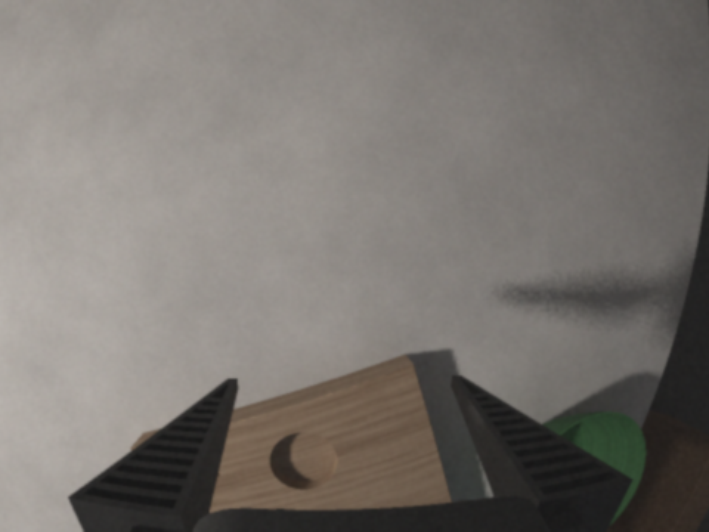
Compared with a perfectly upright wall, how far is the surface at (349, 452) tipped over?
Approx. 90 degrees.
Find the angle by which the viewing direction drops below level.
Approx. 83 degrees.
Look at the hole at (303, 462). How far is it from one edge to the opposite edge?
Approx. 4.1cm.
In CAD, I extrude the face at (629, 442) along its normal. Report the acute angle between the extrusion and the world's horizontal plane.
Approx. 22 degrees.
